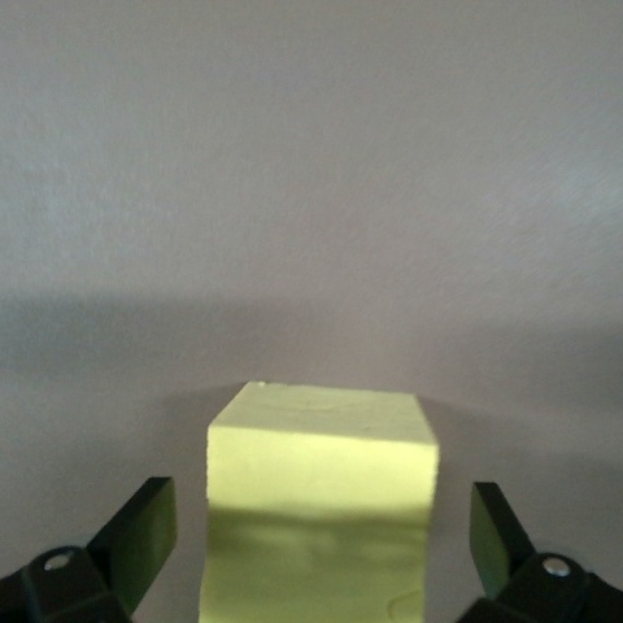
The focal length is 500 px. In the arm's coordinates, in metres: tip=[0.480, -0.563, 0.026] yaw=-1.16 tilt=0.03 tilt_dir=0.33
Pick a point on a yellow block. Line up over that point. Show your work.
Yellow block: at (319, 500)
Spot straight below the gripper: (324, 507)
Offset right in the picture ≈ 0.001 m
Offset up in the picture ≈ 0.016 m
Picture right, in the arm's axes = (cos(yaw), sin(yaw)) = (cos(-1.16), sin(-1.16)) = (0.399, -0.917)
Picture up, in the arm's axes = (-sin(yaw), cos(yaw)) = (0.917, 0.399)
Move = offset right × picture right + offset up × picture up = 0.001 × (0.399, -0.917) + 0.016 × (0.917, 0.399) = (0.015, 0.005) m
New position = tip + move = (0.480, -0.563) + (0.015, 0.005) = (0.495, -0.558) m
Distance to move = √(0.015² + 0.005²) = 0.016 m
Lined up already (within 0.02 m)? 0.016 < 0.02, so yes
